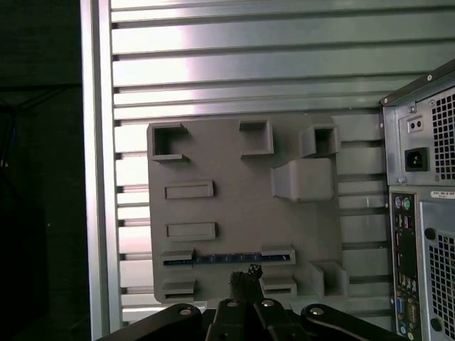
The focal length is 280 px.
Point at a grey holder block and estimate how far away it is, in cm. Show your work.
Pixel: (306, 179)
Edges: (301, 159), (303, 201)
Apparent size = √((303 - 301)² + (201 - 159)²) = 42 px
Actual size ≈ 2.8 cm
Depth = focal length · actual size / apparent size = 280 · 2.8 / 42 = 18.7 cm
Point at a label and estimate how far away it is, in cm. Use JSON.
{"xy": [438, 195], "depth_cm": 24.1}
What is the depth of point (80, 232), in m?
1.15
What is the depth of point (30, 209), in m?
1.15
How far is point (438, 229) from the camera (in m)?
0.24
